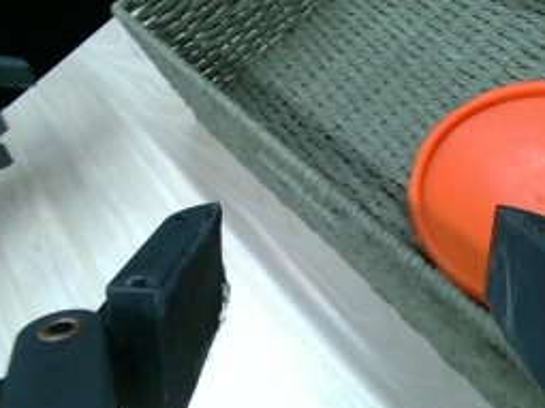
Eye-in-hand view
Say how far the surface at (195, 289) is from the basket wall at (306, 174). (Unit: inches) roughly 4.6 in
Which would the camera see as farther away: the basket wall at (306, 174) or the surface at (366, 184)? the surface at (366, 184)
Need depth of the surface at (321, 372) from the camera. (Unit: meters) roughly 0.272 m
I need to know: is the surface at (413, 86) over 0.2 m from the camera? yes
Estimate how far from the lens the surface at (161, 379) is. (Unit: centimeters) roughly 7.2 cm
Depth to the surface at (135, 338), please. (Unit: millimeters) roughly 70 mm
